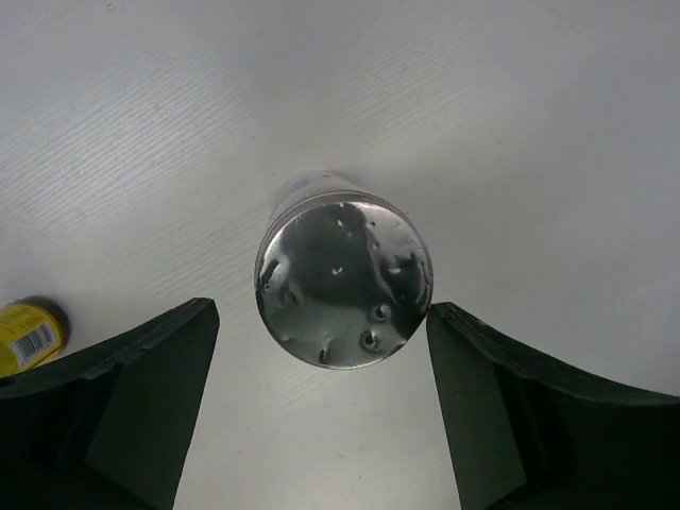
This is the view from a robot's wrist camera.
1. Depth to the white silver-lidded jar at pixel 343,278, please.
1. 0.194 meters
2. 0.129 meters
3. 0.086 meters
2
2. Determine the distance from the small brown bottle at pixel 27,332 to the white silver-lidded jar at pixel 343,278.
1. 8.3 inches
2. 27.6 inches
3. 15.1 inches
1
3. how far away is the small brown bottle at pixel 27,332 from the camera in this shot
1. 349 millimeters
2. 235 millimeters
2
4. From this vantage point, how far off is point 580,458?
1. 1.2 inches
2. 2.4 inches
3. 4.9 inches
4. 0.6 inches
2
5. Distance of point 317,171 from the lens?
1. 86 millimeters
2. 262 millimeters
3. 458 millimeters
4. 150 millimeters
2
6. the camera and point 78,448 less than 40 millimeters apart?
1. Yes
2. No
2
